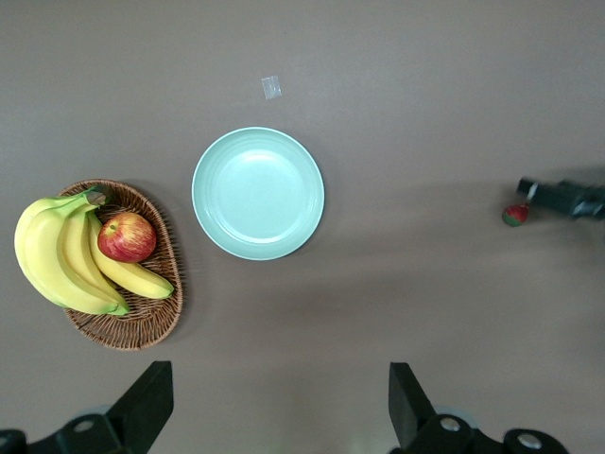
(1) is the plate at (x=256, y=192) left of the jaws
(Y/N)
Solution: Y
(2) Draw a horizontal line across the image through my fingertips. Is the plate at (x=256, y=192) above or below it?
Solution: above
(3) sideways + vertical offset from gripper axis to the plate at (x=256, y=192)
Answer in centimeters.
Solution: 6.5 centimeters to the left and 8.6 centimeters up
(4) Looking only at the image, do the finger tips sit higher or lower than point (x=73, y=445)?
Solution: higher
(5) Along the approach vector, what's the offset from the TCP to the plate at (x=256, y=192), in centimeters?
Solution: 40.6 centimeters
